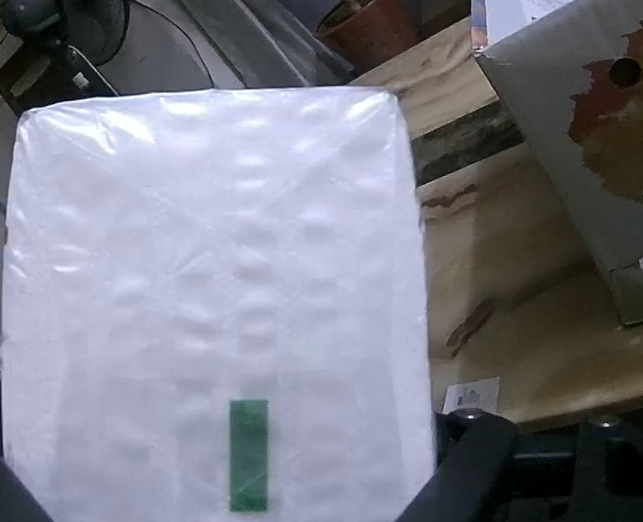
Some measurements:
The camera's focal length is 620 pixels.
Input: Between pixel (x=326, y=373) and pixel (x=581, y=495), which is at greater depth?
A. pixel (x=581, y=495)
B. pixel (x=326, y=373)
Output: B.
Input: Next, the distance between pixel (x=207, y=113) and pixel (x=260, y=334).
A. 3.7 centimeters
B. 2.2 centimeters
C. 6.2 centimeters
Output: A.
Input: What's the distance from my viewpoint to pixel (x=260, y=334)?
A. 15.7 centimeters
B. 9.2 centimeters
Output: B.
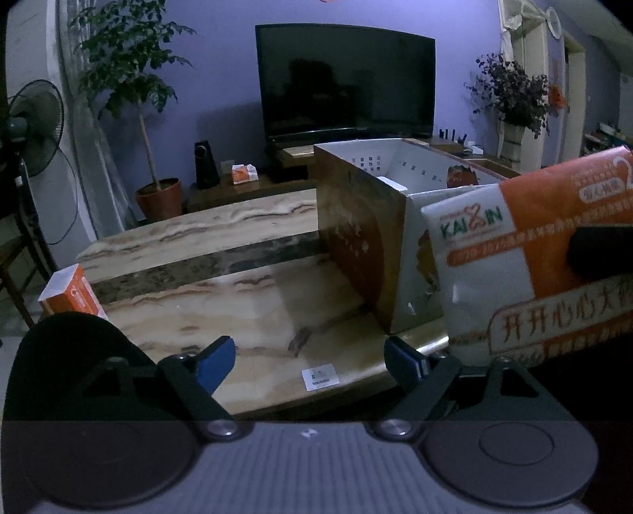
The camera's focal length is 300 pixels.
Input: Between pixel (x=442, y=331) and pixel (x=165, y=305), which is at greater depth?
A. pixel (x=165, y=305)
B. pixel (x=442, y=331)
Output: A.
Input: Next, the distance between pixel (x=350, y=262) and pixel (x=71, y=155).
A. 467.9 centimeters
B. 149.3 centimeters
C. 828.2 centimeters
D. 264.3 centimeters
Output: B.
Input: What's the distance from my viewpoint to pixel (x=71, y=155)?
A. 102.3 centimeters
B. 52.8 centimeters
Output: A.
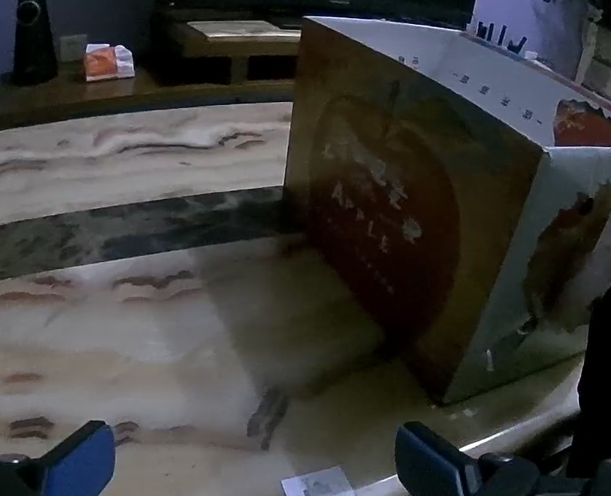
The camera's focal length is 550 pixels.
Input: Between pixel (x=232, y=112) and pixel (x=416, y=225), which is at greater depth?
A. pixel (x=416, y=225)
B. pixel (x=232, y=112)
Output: B.
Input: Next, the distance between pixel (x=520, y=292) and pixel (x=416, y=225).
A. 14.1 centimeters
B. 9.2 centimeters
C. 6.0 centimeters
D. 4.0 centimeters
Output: B.
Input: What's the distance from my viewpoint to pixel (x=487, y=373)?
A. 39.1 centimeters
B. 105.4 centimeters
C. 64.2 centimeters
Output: A.
